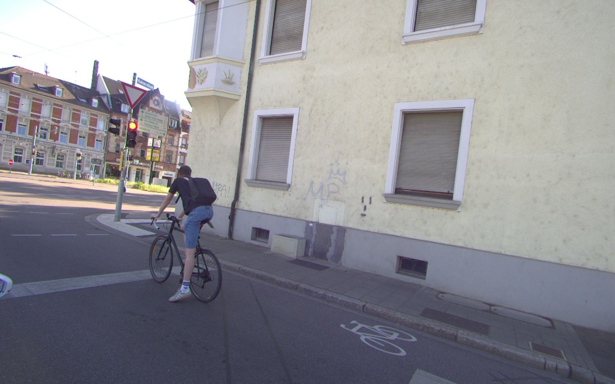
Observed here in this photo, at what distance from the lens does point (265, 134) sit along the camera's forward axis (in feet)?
29.1

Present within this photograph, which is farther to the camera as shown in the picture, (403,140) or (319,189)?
(319,189)

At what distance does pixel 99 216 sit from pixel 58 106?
50.5m

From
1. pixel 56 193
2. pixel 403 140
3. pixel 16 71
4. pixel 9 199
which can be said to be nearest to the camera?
pixel 403 140

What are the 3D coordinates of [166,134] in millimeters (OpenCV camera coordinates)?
(-4943, -2226, 10989)

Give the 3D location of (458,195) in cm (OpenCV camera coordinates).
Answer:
(289, -9, 609)

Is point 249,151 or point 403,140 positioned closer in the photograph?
point 403,140

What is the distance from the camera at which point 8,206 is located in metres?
10.5

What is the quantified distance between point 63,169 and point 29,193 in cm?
4303

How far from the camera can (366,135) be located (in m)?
7.14

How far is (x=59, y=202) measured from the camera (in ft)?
44.0

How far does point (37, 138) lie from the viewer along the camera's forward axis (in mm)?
46464

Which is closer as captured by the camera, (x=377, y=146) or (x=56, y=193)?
(x=377, y=146)

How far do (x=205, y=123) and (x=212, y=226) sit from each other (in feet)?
21.3

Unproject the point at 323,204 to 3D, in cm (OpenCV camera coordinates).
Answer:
(35, 9, 764)

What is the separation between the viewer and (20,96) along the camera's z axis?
44467 millimetres

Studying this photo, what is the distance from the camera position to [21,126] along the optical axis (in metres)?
44.9

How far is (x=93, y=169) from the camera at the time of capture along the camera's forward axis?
2103 inches

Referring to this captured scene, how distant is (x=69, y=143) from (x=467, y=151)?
60465mm

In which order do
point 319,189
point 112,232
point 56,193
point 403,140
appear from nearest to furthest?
1. point 403,140
2. point 319,189
3. point 112,232
4. point 56,193

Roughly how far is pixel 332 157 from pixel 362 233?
1882 mm

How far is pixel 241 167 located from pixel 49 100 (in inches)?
2154

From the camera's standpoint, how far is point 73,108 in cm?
4994
